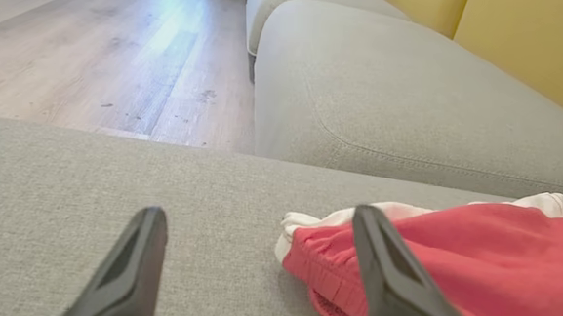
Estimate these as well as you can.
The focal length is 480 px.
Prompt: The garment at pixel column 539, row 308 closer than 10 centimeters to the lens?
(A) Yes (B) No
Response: B

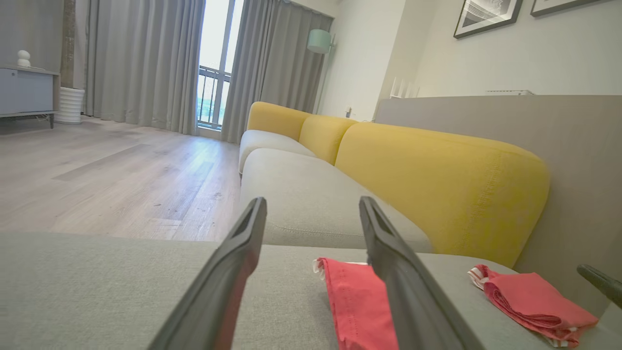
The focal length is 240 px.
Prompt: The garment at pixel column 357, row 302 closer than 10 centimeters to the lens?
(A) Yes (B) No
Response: B

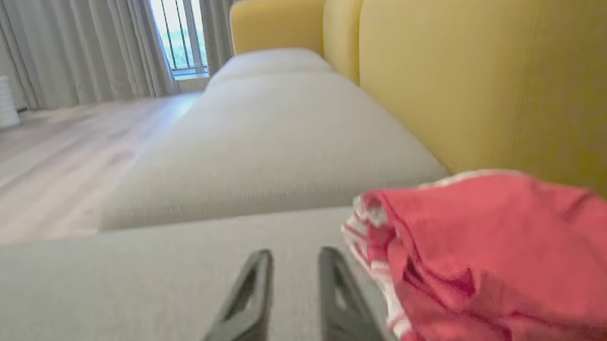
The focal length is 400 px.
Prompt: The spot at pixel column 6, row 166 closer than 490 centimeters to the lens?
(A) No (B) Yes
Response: B

